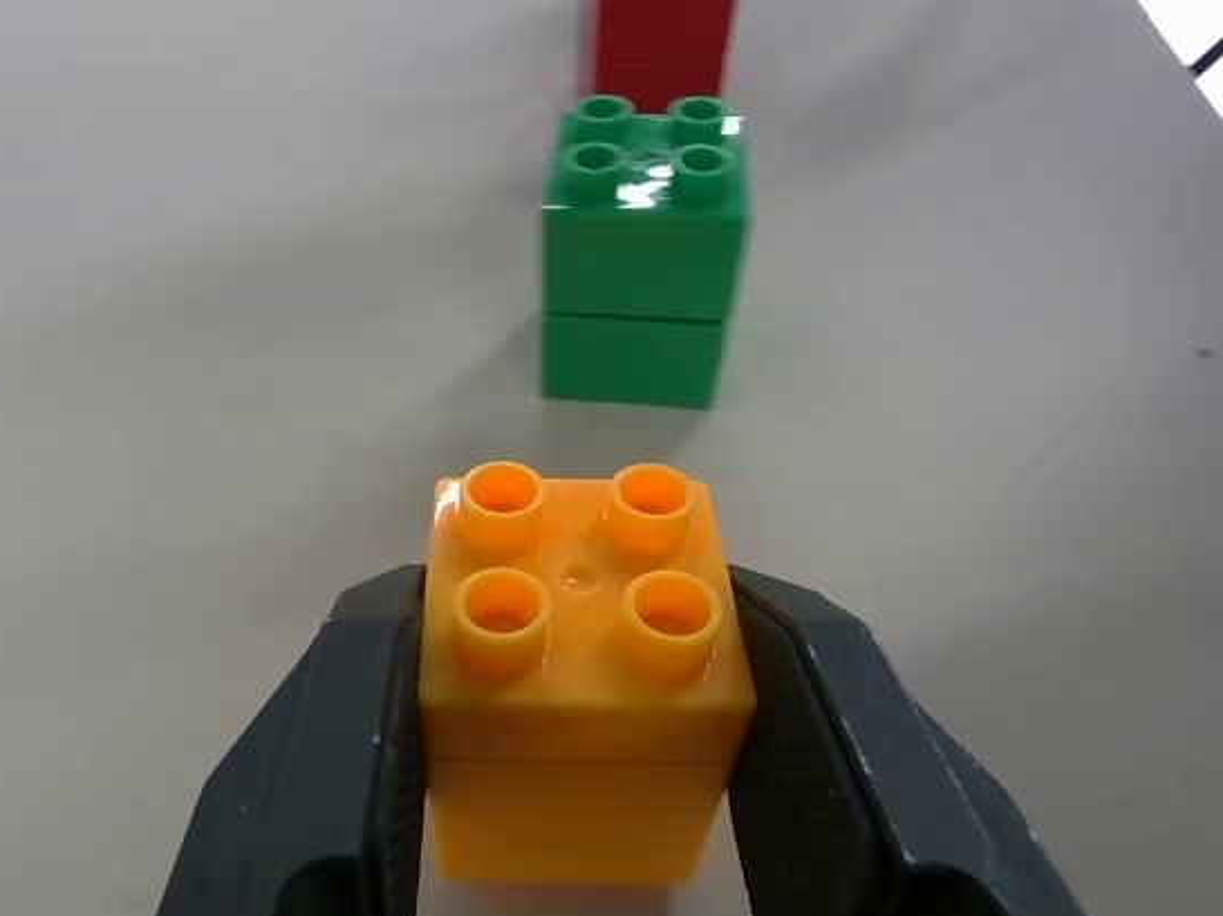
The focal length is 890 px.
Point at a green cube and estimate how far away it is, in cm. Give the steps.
Pixel: (648, 195)
Edges: (545, 201), (749, 211)
Apparent size = √((749 − 545)² + (211 − 201)²) = 204 px
Real size ≈ 3.1 cm
Distance = focal length × real size / apparent size = 890 × 3.1 / 204 = 13.5 cm
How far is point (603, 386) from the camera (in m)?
0.16
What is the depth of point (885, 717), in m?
0.07
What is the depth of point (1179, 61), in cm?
22.0
